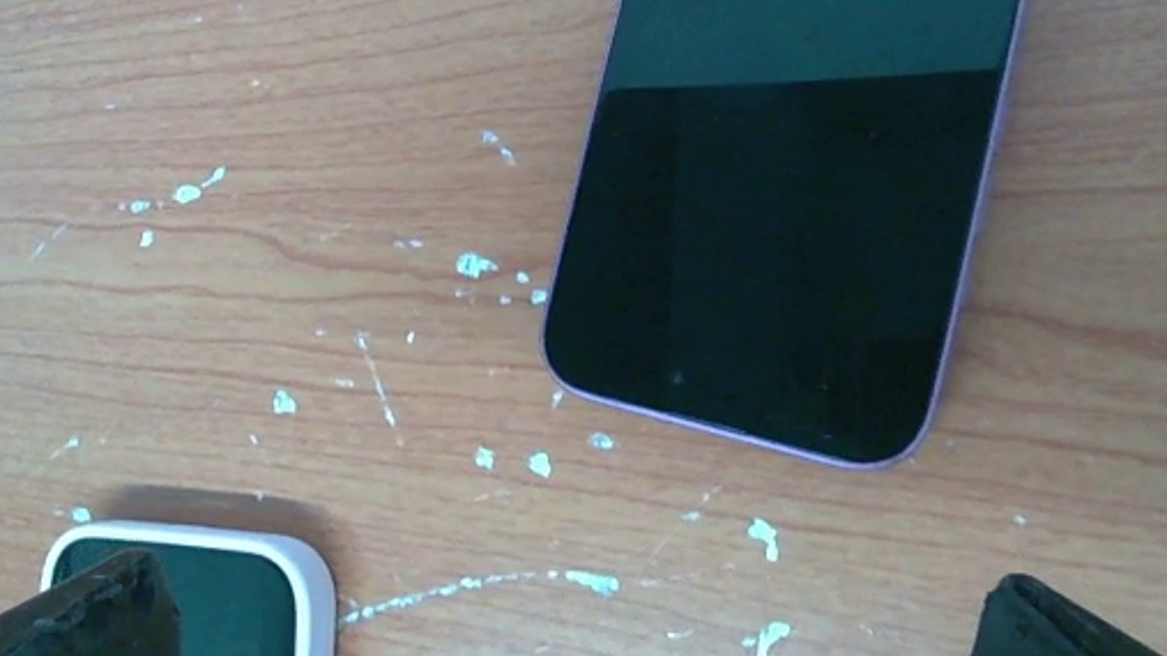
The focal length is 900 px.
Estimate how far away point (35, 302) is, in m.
0.24
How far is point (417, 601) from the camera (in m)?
0.19
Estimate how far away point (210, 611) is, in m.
0.19
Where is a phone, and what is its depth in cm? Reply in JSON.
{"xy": [783, 180], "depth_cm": 16.0}
